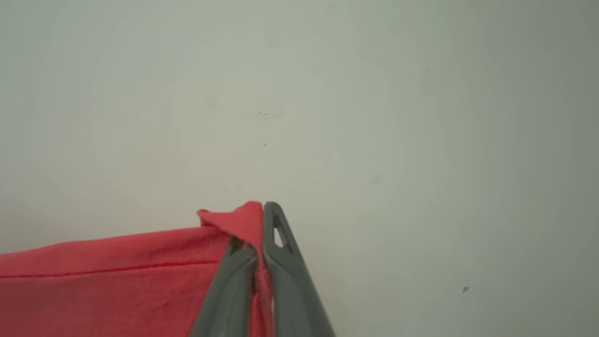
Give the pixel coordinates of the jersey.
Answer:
(235, 218)

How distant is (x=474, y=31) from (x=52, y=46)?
0.489 meters

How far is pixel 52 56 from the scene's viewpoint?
1.010 feet

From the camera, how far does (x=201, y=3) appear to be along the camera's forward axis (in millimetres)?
316

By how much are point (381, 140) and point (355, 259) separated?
0.153 meters

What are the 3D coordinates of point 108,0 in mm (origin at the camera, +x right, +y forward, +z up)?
(-221, 310, 196)

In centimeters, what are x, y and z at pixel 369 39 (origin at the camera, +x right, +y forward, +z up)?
(7.9, 33.3, 14.6)

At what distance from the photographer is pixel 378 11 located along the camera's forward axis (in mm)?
328

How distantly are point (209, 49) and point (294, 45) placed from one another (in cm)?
9.9

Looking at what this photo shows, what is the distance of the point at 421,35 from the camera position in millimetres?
334

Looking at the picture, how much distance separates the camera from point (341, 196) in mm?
369

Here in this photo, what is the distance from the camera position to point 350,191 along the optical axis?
36.9 centimetres

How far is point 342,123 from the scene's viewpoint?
1.148 feet

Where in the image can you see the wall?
(422,118)

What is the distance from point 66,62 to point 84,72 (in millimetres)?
25

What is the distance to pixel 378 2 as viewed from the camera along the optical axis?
0.327 meters
